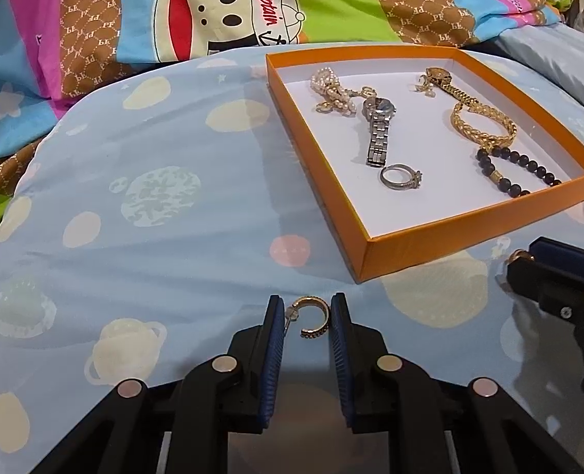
<question>Determine whether the surface at <150, 130> is positioned at a distance of less than 12 cm from the camera.
[a] No
[b] Yes</question>
<answer>a</answer>
<question>Need the closer of the light blue spotted pillow at pixel <162, 207> and the orange tray at pixel <460, 230> to the camera.
[a] the orange tray
[b] the light blue spotted pillow</question>
<answer>a</answer>
<question>Would you say the surface at <534, 346> or the surface at <354, 191> is farther from the camera?
[a] the surface at <354, 191>
[b] the surface at <534, 346></question>
<answer>a</answer>
<question>Let me know the depth of the surface at <447, 224>.
[a] 49 cm
[b] 98 cm
[c] 24 cm
[d] 12 cm</question>
<answer>d</answer>
<question>How far from the camera would you say the surface at <262, 250> is?
[a] 15 cm
[b] 23 cm
[c] 10 cm</question>
<answer>a</answer>
<question>The surface at <190, 353> closer than 6 cm to the lens?
[a] No
[b] Yes</question>
<answer>a</answer>
<question>From this vantage point, how far off is the surface at <268, 15>?
[a] 36 cm
[b] 20 cm
[c] 11 cm
[d] 6 cm</question>
<answer>a</answer>
<question>Using depth, how far is the surface at <150, 130> from the orange tray at pixel <460, 230>?
[a] 22 cm
[b] 11 cm</question>
<answer>a</answer>
